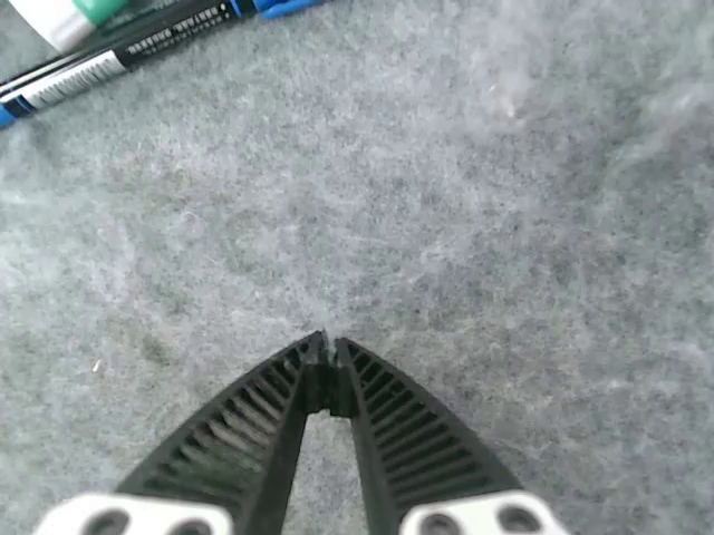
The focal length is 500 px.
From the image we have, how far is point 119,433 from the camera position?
141mm

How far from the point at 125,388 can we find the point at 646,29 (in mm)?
182

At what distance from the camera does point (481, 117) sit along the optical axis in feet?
0.479

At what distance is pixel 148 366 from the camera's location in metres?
0.143

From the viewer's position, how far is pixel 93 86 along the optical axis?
15.2 centimetres

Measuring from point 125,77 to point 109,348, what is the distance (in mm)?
81

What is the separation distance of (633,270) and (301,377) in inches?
3.72

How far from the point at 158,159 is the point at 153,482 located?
0.320 ft

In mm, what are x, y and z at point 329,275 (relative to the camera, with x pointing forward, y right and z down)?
(143, -11, 2)

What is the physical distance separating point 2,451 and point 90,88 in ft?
0.357

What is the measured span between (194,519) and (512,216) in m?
0.109

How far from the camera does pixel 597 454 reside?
0.442 feet

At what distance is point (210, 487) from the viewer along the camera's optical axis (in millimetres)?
83

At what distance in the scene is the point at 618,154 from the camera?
143 mm

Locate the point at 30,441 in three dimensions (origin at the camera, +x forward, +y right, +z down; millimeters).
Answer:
(142, -95, 49)

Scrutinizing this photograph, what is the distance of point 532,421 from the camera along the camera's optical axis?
0.136 meters

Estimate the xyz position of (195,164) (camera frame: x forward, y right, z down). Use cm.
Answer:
(14.8, -5.0, -3.1)

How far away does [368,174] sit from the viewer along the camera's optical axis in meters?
0.146
